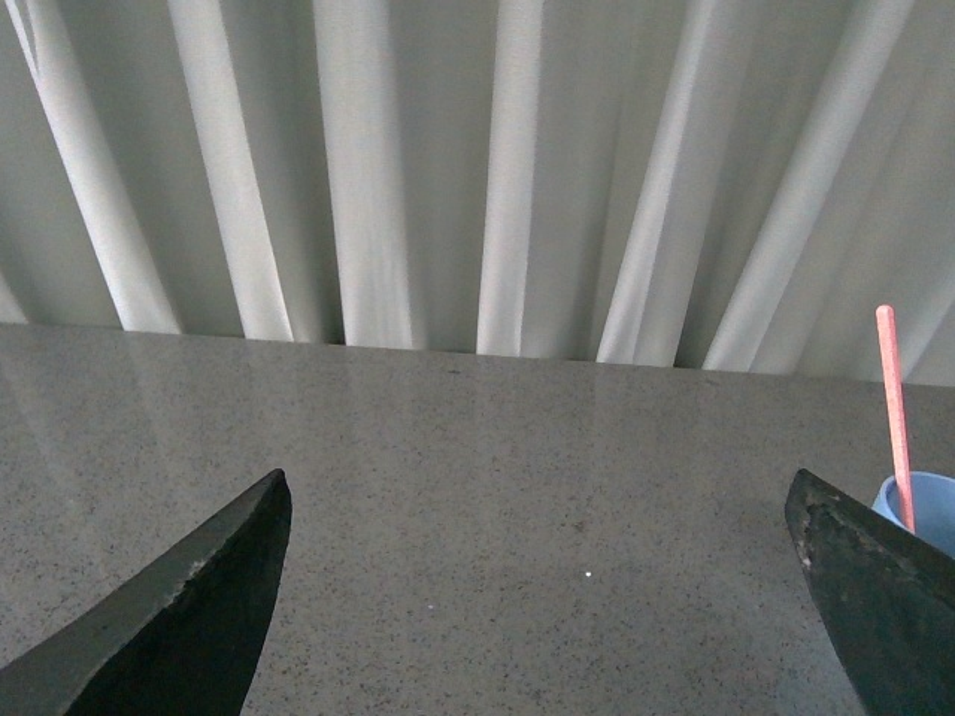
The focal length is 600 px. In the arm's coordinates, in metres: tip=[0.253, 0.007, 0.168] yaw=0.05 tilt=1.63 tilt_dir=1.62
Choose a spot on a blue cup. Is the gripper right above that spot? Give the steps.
Blue cup: pixel (933, 491)
Where the gripper would land: below the image
Error right in the image ≈ 0.286 m
Error up in the image ≈ 0.215 m
Image right, in the arm's axes = (cos(yaw), sin(yaw)) = (cos(0.05), sin(0.05)) = (0.999, 0.050)
Image up, in the arm's axes = (-sin(yaw), cos(yaw)) = (-0.050, 0.999)
Move = error right × image right + error up × image up = 0.286 × (0.999, 0.050) + 0.215 × (-0.050, 0.999) = (0.275, 0.229) m
Target = tip + move = (0.253, 0.007) + (0.275, 0.229) = (0.528, 0.236) m
Length of the move = √(0.275² + 0.229²) = 0.358 m
Lined up (within 0.02 m)? 0.358 ≥ 0.02, so no
